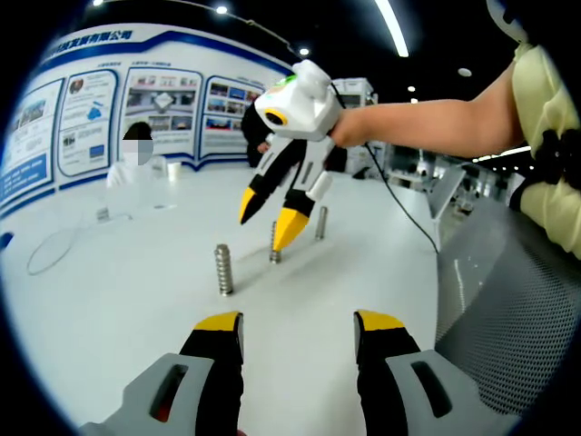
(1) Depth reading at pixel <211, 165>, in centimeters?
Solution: 224.7 centimeters
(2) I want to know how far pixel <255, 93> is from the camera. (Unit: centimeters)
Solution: 230.9 centimeters
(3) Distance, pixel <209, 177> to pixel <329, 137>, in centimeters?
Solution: 82.1 centimeters
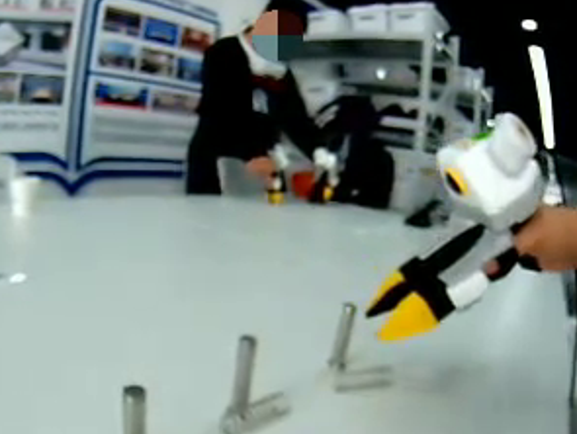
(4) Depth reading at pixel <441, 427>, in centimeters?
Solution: 27.1 centimeters
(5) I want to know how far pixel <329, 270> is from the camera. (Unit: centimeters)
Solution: 67.1 centimeters
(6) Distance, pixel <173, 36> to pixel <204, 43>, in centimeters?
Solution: 27.9 centimeters
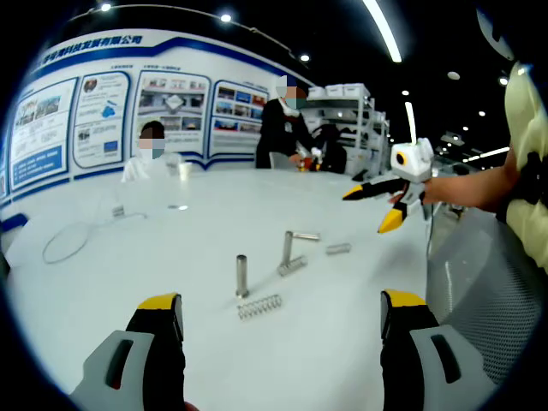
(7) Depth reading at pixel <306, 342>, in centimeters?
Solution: 14.9 centimeters
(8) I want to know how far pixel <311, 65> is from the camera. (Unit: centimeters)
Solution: 288.4 centimeters
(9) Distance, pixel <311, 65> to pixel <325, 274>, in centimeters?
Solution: 414.1 centimeters
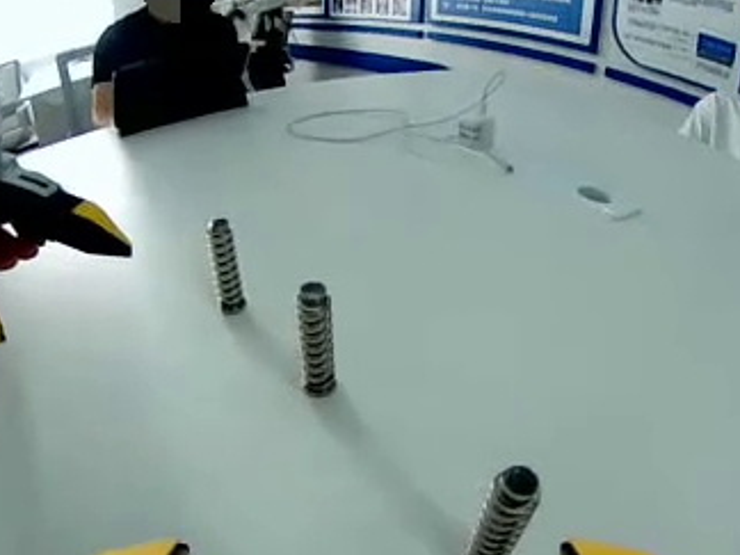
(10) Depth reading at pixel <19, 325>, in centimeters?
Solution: 27.1 centimeters
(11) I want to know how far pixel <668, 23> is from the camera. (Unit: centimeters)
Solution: 158.7 centimeters
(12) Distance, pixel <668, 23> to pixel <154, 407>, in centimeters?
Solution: 228.8 centimeters
